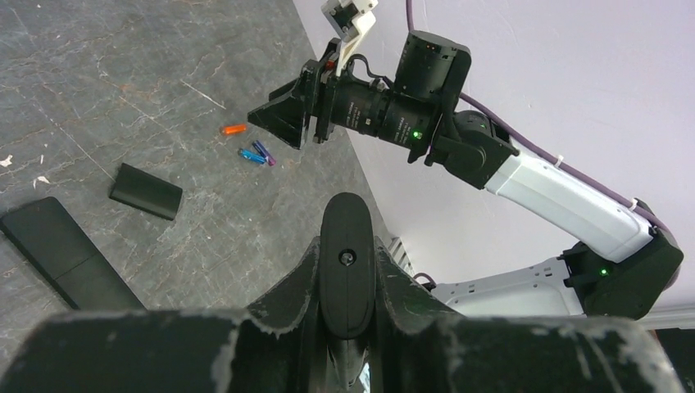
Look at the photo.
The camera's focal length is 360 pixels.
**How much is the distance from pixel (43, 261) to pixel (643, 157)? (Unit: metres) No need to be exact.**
0.87

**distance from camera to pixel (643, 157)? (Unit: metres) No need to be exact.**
0.65

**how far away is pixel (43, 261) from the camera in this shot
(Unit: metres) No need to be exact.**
0.26

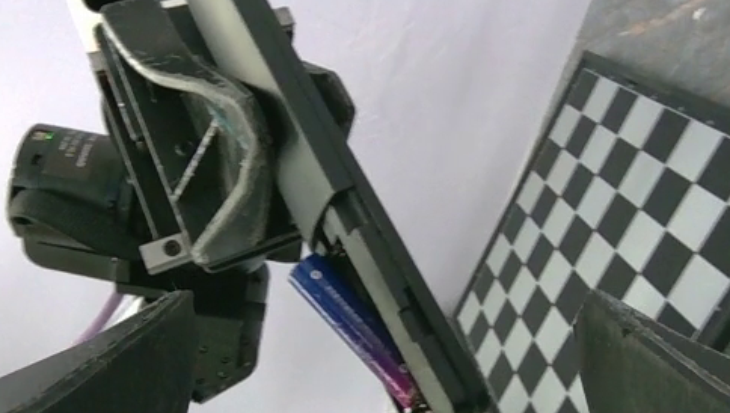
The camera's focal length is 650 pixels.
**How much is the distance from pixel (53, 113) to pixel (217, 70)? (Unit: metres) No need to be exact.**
0.56

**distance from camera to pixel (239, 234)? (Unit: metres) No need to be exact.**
0.20

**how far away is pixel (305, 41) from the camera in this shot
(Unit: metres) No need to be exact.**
0.71

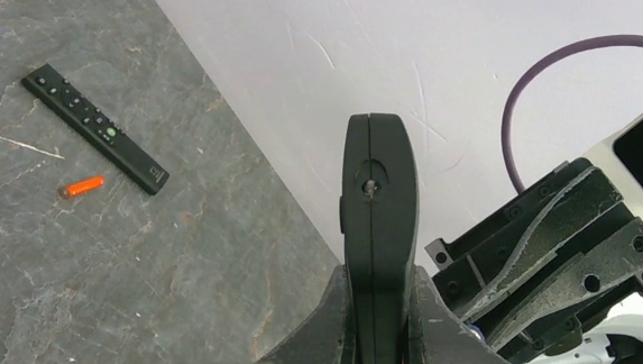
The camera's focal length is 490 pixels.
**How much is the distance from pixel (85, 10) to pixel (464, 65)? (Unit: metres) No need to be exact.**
0.50

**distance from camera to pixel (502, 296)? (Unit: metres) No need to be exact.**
0.19

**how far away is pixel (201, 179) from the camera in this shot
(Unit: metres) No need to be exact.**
0.63

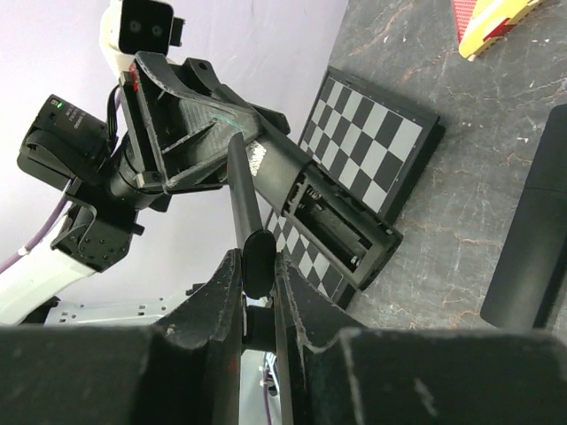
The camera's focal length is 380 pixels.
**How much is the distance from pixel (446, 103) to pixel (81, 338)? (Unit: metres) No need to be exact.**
0.40

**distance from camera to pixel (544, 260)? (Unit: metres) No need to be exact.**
0.24

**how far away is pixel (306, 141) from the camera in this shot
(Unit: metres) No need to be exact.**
0.63

